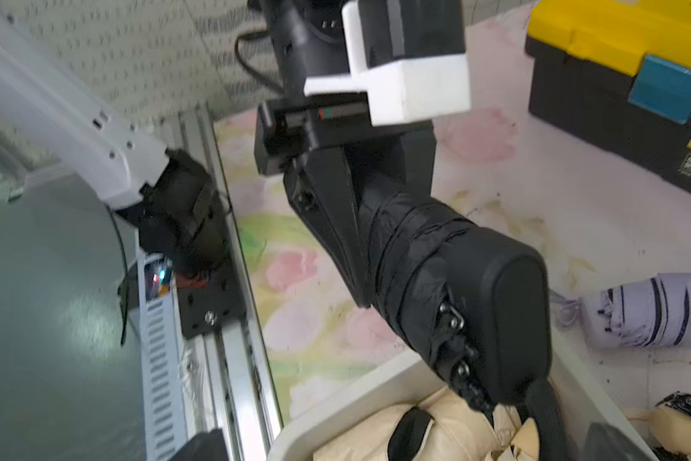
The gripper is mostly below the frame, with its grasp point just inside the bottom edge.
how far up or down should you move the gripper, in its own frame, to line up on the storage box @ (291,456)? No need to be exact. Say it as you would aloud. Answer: Down by one hundred sixty-four millimetres
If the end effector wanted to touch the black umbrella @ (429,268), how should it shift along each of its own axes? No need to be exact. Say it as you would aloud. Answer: Right by ten millimetres, up by three millimetres, forward by sixty-six millimetres
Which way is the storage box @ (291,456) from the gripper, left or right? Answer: Left
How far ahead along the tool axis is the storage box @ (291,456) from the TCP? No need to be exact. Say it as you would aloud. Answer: One hundred twelve millimetres
